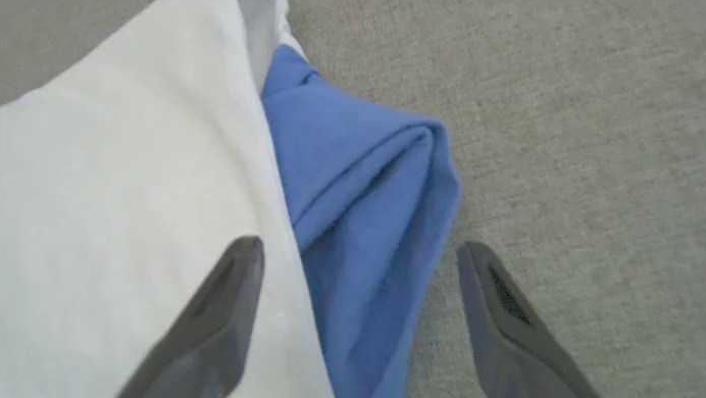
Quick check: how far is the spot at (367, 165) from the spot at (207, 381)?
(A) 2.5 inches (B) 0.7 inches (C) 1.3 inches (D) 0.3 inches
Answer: A
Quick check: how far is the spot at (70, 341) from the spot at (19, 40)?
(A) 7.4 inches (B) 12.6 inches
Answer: A
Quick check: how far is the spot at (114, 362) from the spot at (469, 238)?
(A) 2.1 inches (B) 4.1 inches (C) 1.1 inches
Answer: B
